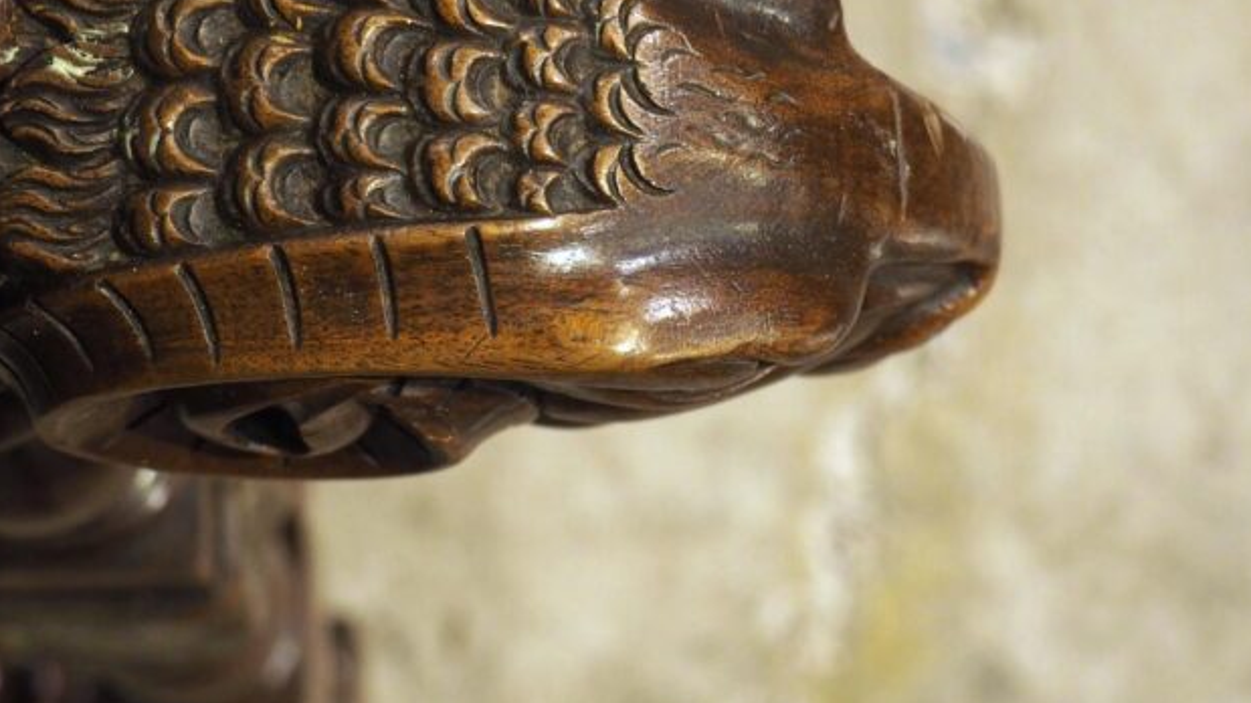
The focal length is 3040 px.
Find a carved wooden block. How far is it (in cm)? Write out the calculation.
Pixel: (443, 156)
Edge pixels: (7, 156), (985, 156)
Apparent size = 985 - 7 = 978 px
Physical size ≈ 14.0 cm
Distance from the camera = focal length × physical size / apparent size = 3040 × 14.0 / 978 = 43.5 cm
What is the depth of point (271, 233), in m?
0.427
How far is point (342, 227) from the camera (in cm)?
42.6
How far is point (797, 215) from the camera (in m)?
0.437
